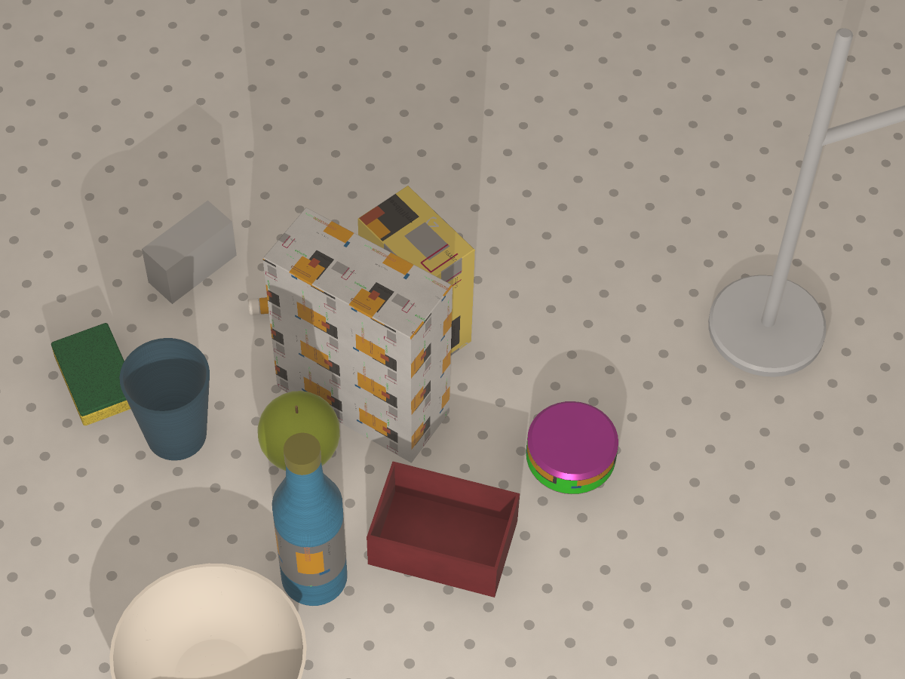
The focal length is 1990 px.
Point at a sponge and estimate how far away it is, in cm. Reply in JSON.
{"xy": [92, 373], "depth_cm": 189.2}
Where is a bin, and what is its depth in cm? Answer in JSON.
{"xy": [443, 529], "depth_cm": 183.1}
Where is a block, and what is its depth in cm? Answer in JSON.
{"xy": [189, 251], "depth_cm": 193.1}
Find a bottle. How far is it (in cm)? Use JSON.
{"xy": [309, 526], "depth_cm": 166.9}
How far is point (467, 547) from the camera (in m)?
1.821
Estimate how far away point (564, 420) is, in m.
1.859
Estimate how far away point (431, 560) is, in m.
1.771
